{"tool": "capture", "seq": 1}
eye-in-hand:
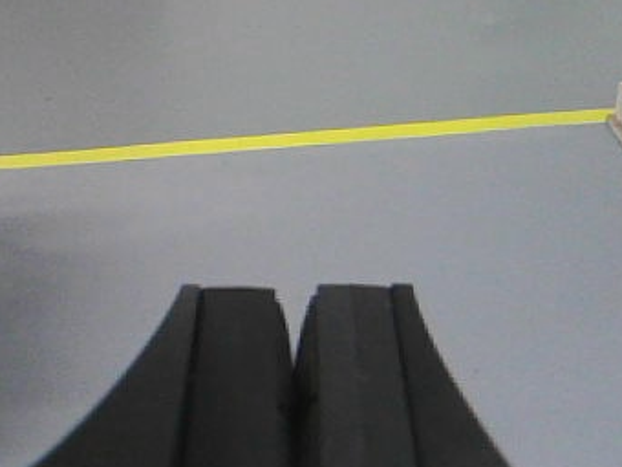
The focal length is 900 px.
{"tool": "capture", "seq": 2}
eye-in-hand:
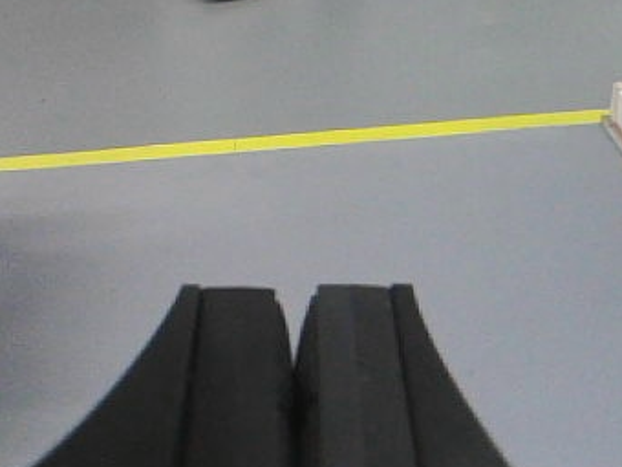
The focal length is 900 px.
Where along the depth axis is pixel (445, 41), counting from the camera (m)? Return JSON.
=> {"answer_m": 2.21}
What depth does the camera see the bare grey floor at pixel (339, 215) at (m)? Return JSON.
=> {"answer_m": 1.66}
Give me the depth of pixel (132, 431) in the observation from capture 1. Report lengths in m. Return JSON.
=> {"answer_m": 0.10}
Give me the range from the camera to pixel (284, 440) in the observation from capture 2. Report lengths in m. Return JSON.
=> {"answer_m": 0.10}
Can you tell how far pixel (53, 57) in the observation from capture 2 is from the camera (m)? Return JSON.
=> {"answer_m": 2.28}
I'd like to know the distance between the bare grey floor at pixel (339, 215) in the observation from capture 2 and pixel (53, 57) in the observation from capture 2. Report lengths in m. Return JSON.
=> {"answer_m": 1.03}
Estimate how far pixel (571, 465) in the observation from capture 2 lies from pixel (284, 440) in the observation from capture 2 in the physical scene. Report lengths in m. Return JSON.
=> {"answer_m": 1.18}
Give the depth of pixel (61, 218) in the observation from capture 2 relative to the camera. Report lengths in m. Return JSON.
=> {"answer_m": 1.70}
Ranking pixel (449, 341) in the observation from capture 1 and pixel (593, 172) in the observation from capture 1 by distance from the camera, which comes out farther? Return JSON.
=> {"answer": "pixel (593, 172) in the observation from capture 1"}
